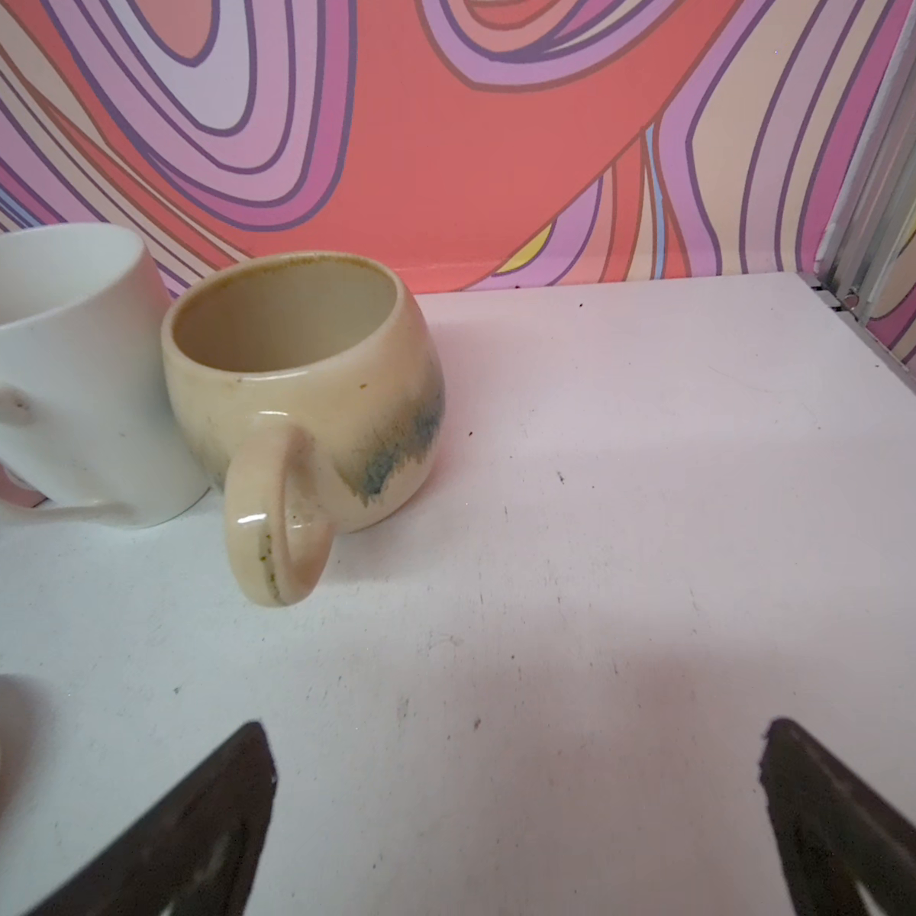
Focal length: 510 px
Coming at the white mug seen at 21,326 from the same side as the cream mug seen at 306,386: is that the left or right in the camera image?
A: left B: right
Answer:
B
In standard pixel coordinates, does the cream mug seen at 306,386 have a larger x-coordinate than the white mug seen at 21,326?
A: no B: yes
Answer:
B
